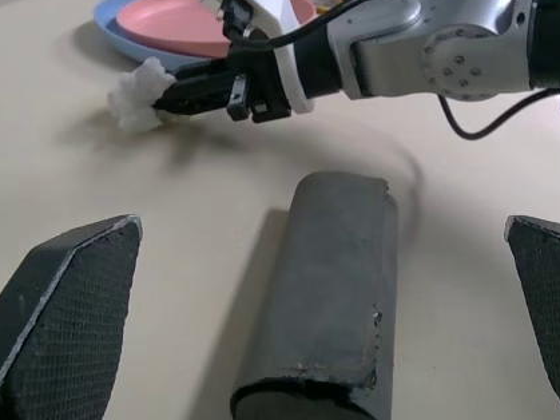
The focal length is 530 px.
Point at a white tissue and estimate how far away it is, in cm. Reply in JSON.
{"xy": [139, 87], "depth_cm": 37.6}
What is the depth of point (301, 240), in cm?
27.2
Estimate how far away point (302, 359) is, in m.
0.204
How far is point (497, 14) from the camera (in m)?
0.293
